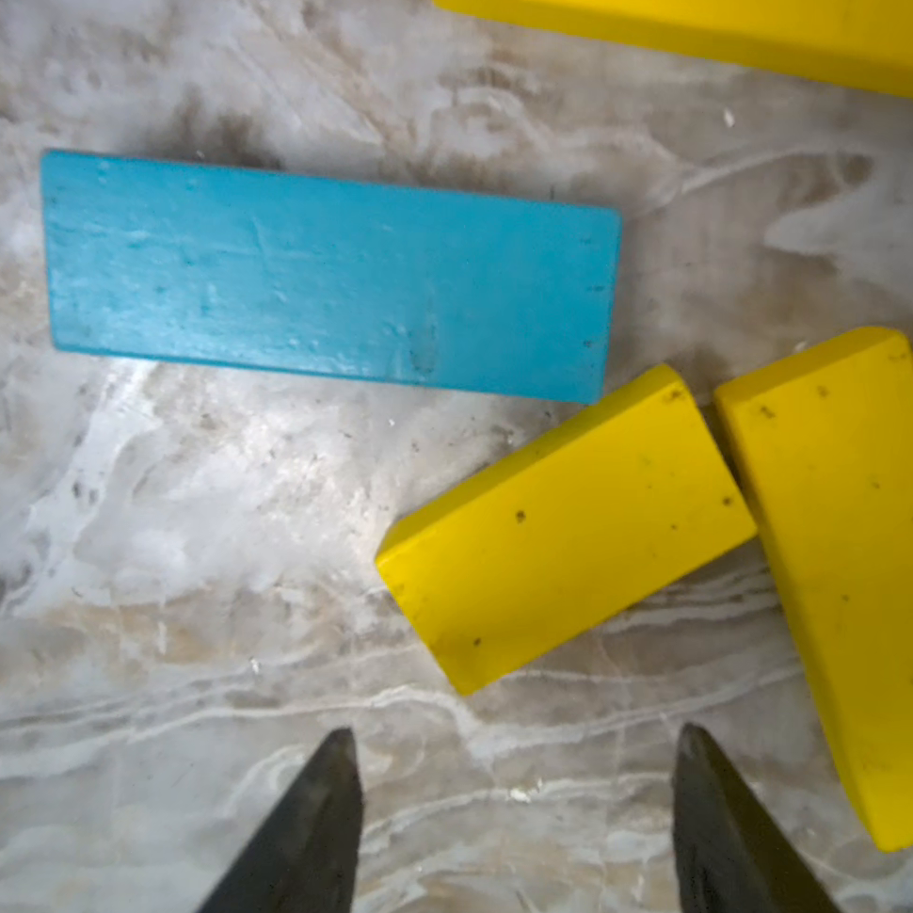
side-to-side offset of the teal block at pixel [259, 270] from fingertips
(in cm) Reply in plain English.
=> About 4.1 centimeters left.
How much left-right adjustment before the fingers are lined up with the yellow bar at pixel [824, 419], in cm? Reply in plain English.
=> Close to 5.0 centimeters right.
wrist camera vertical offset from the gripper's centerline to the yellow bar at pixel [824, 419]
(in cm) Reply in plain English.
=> 3.9 centimeters up in the wrist view.
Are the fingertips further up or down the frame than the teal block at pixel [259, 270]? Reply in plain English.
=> In the frame, the fingertips appear further down.
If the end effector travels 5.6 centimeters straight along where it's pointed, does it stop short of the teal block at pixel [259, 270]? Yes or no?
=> No
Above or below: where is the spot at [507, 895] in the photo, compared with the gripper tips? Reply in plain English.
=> The spot at [507, 895] appears below the gripper tips in the photo.
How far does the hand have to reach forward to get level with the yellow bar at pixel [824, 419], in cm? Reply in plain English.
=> Roughly 3.0 centimeters ahead of the tips.
